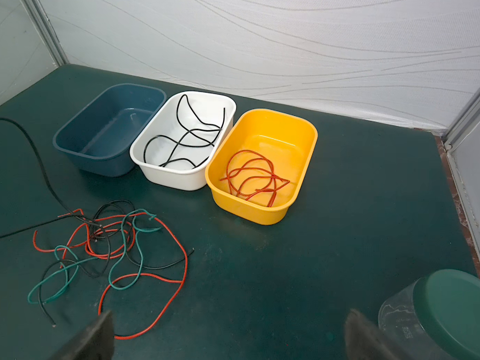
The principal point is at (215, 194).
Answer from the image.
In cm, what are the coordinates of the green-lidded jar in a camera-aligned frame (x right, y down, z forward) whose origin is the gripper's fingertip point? (20.9, 6.3, 12.9)
